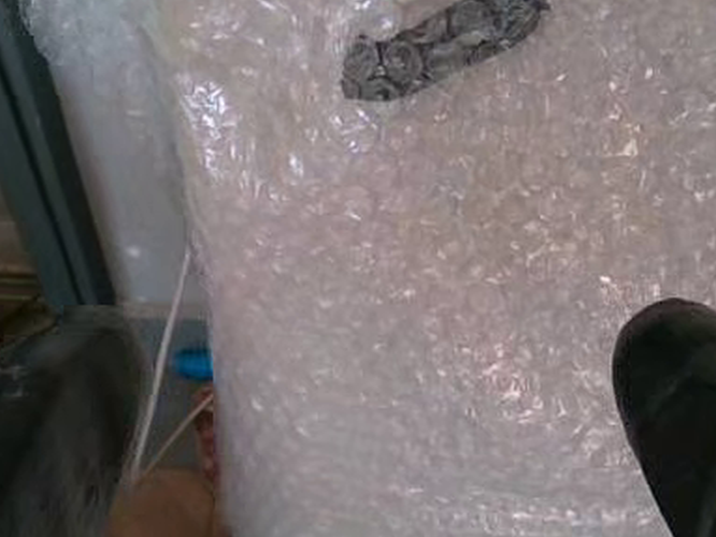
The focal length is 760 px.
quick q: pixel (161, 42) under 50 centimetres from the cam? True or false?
True
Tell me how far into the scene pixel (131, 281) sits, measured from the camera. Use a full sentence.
The camera sees pixel (131, 281) at a depth of 99.9 centimetres.
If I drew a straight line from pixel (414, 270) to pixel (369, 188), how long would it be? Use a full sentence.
Pixel (414, 270) and pixel (369, 188) sit about 3.0 centimetres from each other.
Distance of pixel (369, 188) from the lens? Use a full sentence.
Relative to the camera, pixel (369, 188) sits at a depth of 21.8 centimetres.
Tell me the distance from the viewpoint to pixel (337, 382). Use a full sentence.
The distance from the camera to pixel (337, 382) is 26.4 centimetres.
